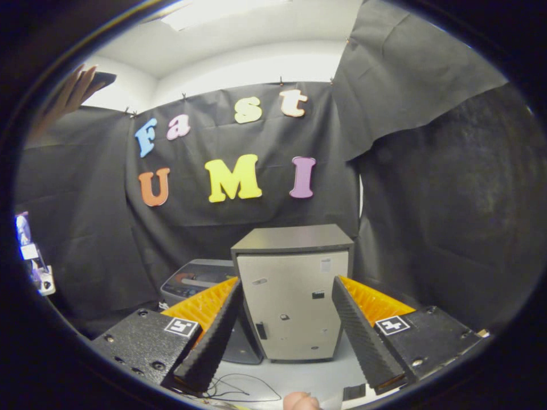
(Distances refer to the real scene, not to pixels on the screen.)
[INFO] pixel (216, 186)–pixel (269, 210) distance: 19.7 cm
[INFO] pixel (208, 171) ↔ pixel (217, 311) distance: 56.6 cm
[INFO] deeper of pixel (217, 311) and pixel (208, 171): pixel (208, 171)
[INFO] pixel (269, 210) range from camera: 58.9 cm
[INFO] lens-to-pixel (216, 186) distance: 58.9 cm
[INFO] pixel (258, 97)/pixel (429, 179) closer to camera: pixel (429, 179)
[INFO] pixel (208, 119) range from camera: 57.7 cm
